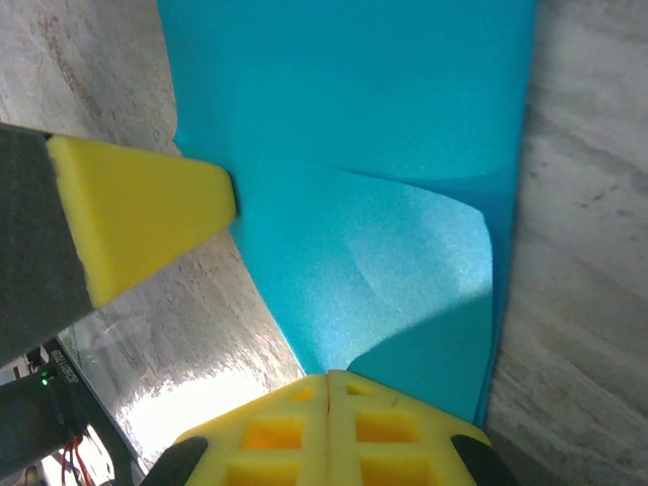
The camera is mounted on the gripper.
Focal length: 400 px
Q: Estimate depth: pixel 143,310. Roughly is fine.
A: Around 17 cm.
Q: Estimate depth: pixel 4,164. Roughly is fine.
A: Around 7 cm.
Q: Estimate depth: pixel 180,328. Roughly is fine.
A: Around 15 cm.
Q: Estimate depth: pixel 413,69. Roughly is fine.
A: Around 6 cm.
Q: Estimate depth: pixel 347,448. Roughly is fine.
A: Around 6 cm.
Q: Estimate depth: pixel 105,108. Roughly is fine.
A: Around 15 cm.
